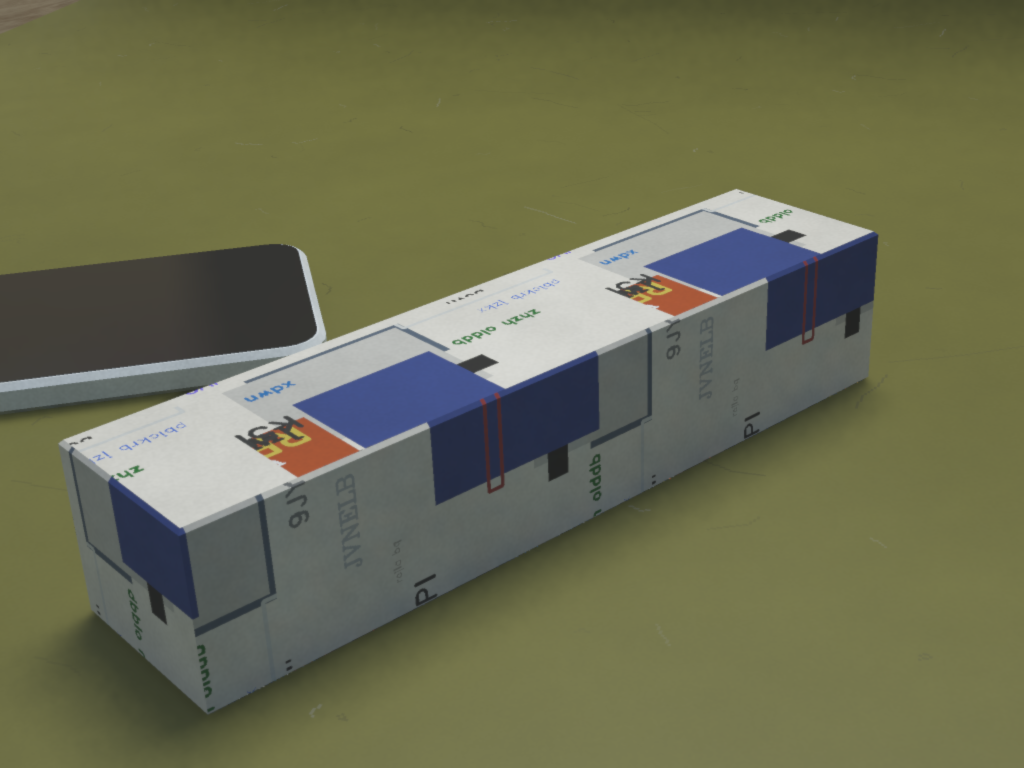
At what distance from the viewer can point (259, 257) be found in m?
0.424

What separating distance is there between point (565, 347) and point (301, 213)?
20.0cm

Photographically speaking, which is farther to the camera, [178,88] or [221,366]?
[178,88]

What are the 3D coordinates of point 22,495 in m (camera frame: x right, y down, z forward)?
(-0.105, 0.024, 0.330)

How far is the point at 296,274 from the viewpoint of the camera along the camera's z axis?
0.412 metres

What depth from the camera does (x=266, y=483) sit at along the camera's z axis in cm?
25.6

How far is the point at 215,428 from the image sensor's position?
0.274 meters

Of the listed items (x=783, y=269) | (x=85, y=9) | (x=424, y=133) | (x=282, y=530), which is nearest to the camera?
(x=282, y=530)

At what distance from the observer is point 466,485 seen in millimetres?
284

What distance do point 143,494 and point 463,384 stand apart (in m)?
0.063

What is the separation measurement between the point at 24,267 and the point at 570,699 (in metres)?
0.255

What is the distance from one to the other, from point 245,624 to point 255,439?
33mm

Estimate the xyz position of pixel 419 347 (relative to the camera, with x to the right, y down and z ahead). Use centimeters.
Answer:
(-1.8, -0.7, 30.1)

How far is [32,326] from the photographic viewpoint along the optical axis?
38.9 centimetres

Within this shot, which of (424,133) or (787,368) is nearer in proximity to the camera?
(787,368)

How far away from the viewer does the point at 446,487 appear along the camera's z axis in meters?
0.281

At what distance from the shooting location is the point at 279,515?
0.842 ft
